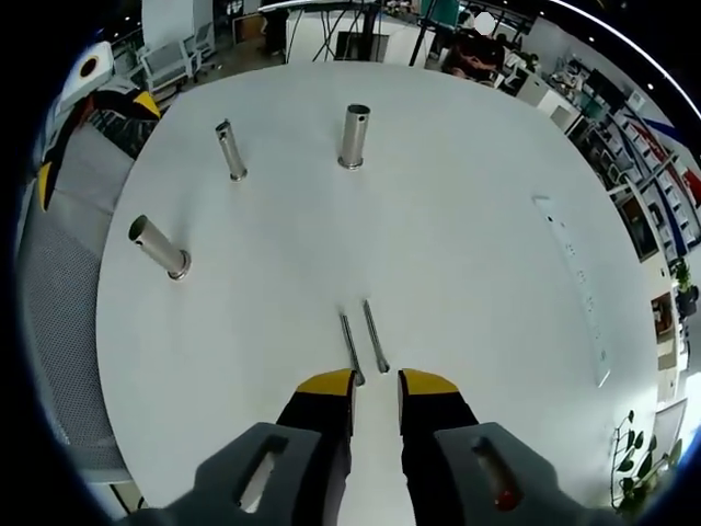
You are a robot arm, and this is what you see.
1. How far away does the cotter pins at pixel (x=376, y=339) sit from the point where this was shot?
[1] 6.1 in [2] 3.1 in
1
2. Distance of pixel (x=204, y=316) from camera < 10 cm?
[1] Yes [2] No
2
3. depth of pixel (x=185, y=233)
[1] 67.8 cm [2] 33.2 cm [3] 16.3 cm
3
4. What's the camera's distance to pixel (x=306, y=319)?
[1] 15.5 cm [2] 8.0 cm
1
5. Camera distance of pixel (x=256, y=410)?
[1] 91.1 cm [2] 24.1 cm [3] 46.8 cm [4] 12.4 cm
4
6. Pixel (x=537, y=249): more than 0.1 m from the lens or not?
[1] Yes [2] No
1
